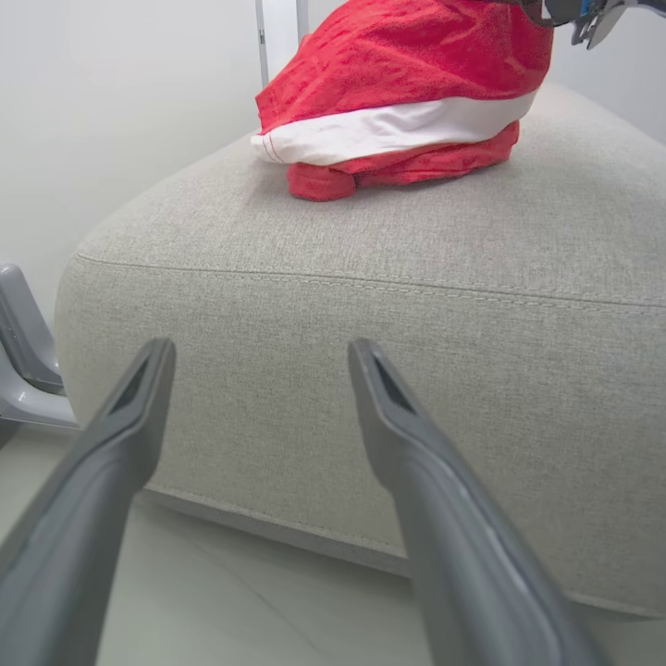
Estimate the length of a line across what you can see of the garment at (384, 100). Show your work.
Real size ~ 19.6 cm
Edge pixels: (256, 100), (531, 100)
Size in the image = 531 - 256 = 275 px
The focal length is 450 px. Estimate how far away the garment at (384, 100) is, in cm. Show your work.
Distance = focal length * real size / size in the image = 450 * 19.6 / 275 = 32.1 cm
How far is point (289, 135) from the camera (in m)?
0.316
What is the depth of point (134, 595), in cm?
45.9
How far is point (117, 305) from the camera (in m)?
0.343
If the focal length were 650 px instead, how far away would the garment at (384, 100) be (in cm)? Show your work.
Distance = focal length * real size / size in the image = 650 * 19.6 / 275 = 46.3 cm
